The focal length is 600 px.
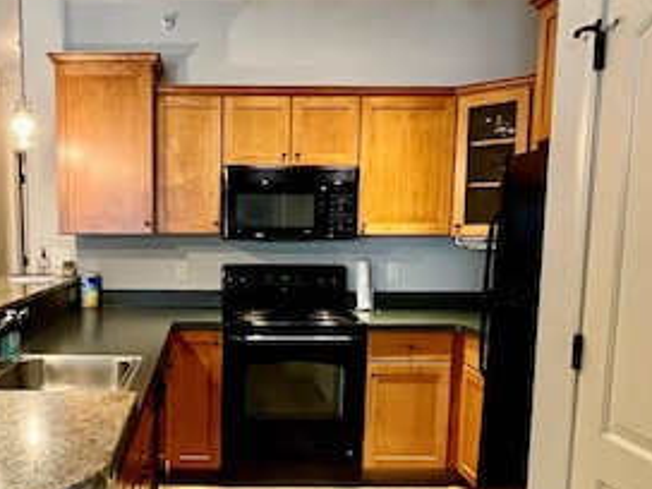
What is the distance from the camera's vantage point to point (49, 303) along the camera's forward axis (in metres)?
2.81

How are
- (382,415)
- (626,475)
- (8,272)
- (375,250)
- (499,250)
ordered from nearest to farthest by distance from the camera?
(626,475)
(499,250)
(382,415)
(375,250)
(8,272)

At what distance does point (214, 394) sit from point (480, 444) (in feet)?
4.39

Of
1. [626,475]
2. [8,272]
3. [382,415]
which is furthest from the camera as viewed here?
[8,272]

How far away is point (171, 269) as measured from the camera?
12.1 ft

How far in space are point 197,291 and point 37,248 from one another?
1.04 meters

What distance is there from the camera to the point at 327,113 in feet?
11.8

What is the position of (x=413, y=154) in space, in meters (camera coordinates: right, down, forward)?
(0.45, -0.49, 3.69)

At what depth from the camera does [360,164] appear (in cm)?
362

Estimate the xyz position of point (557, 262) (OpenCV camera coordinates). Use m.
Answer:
(0.63, 0.07, 1.87)

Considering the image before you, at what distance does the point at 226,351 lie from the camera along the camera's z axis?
3.14 m

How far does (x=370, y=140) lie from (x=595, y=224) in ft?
6.76

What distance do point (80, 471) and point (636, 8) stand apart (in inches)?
62.6

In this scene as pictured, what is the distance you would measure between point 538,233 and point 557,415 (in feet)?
2.40

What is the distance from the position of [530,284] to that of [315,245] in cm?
174

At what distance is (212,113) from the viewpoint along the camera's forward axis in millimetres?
3468

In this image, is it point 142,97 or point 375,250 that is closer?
point 142,97

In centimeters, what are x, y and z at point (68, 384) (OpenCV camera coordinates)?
(-101, 55, 213)

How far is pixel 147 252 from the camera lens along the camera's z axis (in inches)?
144

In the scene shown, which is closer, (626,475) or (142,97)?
(626,475)

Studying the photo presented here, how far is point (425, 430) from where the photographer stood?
11.0 feet

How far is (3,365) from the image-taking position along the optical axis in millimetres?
2040

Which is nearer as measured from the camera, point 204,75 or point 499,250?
point 499,250
